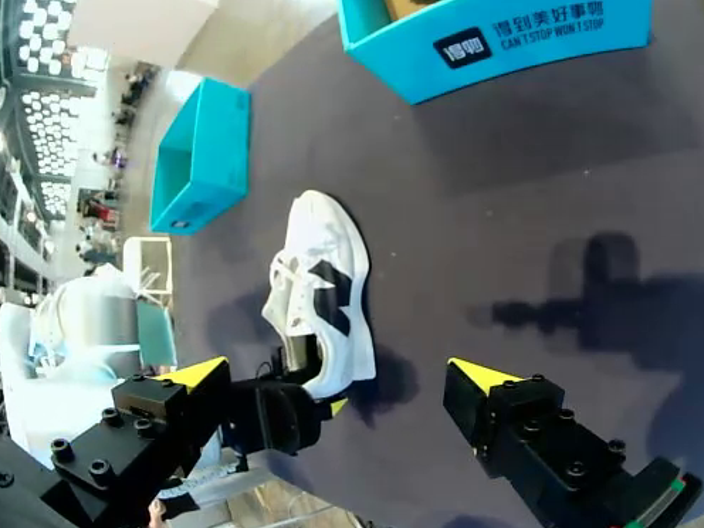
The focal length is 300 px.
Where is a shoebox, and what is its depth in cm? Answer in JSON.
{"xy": [200, 161], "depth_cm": 54.5}
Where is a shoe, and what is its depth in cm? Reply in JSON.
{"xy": [317, 274], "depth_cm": 36.4}
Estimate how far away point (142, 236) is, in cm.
459.6
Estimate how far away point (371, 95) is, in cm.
41.5
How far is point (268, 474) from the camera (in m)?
1.487
